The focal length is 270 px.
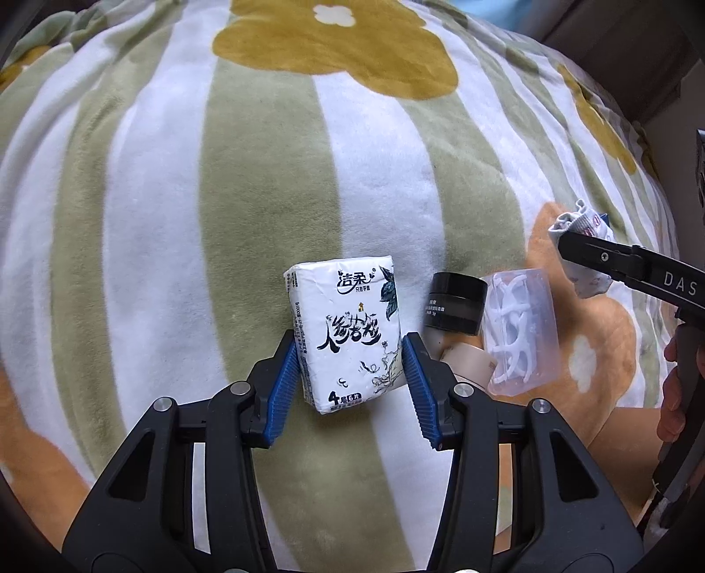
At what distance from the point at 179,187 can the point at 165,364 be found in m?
0.09

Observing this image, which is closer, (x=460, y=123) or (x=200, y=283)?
(x=200, y=283)

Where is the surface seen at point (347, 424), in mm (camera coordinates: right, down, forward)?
(-2, 74, 119)

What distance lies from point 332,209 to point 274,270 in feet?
0.14

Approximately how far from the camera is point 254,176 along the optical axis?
124 mm

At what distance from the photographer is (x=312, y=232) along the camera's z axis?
0.428 feet

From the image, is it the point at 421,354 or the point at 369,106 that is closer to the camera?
the point at 421,354

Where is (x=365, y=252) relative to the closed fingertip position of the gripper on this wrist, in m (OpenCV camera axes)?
(0.007, -0.046, 0.005)

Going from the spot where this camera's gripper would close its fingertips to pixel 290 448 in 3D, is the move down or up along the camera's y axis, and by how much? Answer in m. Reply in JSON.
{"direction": "down", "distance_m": 0.051}

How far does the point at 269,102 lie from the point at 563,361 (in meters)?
0.28

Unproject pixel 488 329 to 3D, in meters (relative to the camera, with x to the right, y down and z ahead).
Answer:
(0.080, 0.032, 0.142)

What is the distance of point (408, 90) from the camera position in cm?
17.3

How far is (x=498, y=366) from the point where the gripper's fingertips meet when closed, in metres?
0.09

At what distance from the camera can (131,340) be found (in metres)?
0.10

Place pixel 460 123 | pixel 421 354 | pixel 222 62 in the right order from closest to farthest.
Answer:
pixel 421 354, pixel 222 62, pixel 460 123

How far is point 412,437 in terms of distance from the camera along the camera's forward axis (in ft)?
0.40

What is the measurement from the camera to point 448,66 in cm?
19.6

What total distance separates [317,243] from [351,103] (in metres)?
0.10

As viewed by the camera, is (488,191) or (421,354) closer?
(421,354)

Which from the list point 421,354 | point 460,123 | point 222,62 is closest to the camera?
point 421,354

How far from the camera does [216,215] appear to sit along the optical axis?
0.383 feet

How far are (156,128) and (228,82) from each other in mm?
56

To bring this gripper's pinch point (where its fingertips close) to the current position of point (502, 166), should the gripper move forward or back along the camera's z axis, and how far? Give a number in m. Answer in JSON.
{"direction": "forward", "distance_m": 0.046}

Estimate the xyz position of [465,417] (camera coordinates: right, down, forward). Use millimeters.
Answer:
(33, 41, 64)

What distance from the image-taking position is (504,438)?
62mm

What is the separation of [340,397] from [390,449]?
54 millimetres

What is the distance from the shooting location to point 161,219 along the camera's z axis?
108mm
